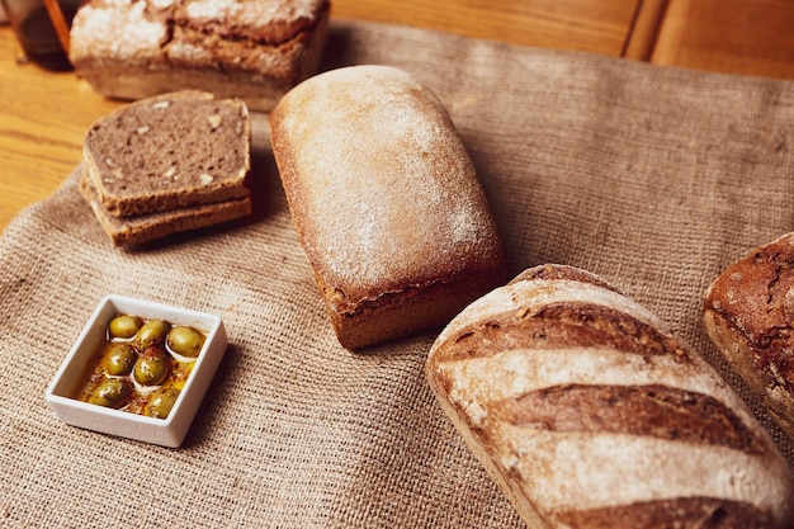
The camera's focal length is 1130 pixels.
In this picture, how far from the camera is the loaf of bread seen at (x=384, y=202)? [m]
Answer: 0.655 metres
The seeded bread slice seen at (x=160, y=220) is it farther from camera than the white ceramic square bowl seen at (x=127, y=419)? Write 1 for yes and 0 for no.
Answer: 1
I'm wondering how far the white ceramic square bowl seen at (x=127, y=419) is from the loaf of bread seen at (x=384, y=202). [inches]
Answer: 7.5 inches
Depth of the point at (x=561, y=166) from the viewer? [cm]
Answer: 78.4 centimetres
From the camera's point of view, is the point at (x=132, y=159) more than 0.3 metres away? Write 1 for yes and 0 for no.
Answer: 1
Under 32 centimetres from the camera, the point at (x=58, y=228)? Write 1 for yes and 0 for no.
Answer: 0
